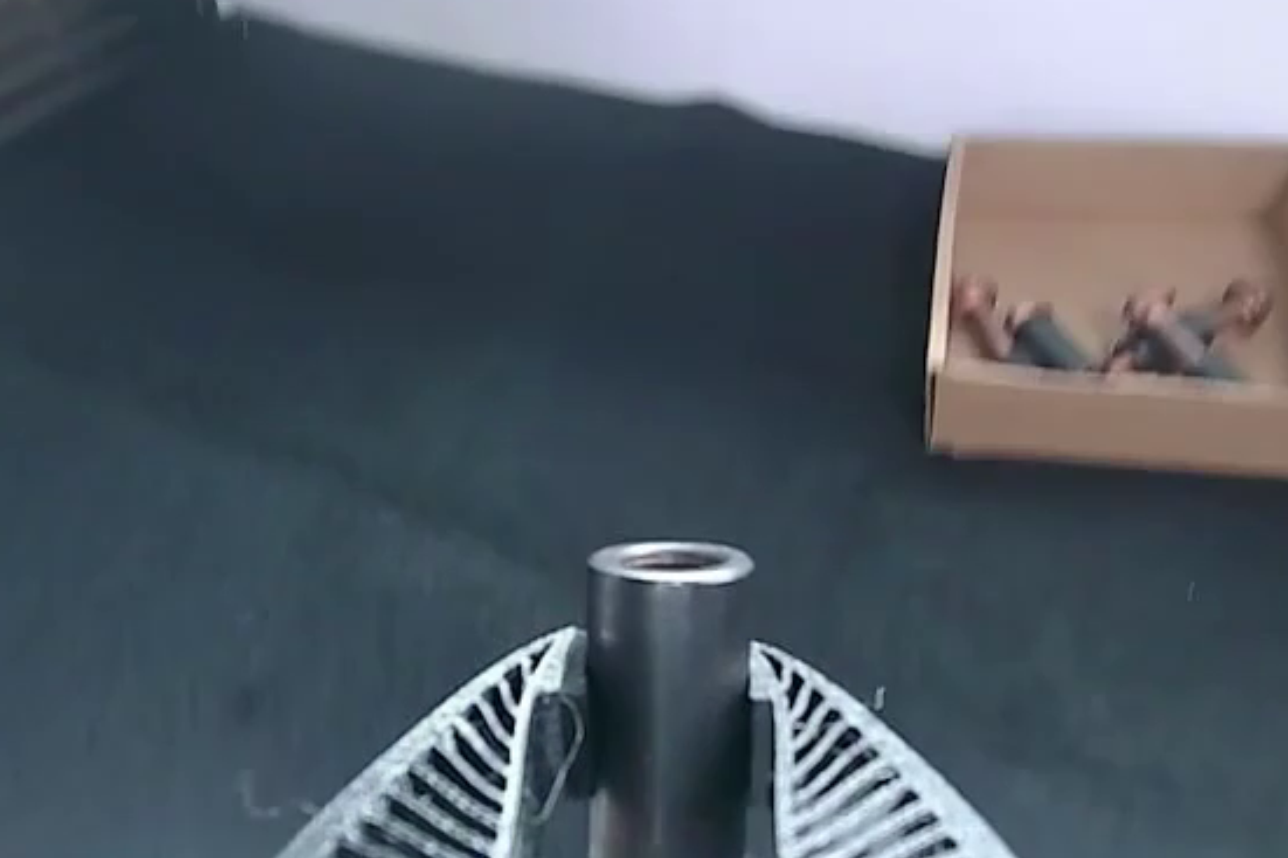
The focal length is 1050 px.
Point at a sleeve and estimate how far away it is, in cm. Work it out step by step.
Location: (669, 753)
Opposite edges: (590, 714), (751, 714)
Apparent span = 751 − 590 = 161 px
Real span ≈ 1.9 cm
Distance from the camera = focal length × real span / apparent span = 1050 × 1.9 / 161 = 12.4 cm
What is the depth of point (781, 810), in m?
0.10
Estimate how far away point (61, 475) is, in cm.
43.1
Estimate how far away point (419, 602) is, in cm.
37.7
